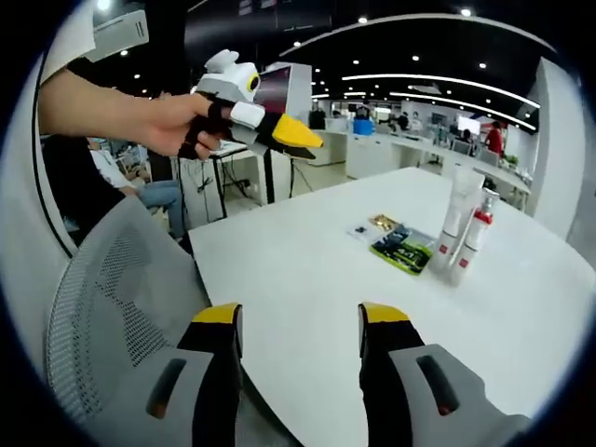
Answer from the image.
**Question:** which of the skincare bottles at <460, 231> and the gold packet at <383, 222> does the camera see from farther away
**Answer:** the gold packet

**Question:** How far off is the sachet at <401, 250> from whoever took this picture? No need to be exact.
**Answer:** around 0.35 meters

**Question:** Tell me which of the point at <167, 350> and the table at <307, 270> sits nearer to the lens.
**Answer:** the point at <167, 350>

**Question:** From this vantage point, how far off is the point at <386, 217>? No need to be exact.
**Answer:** around 0.47 meters

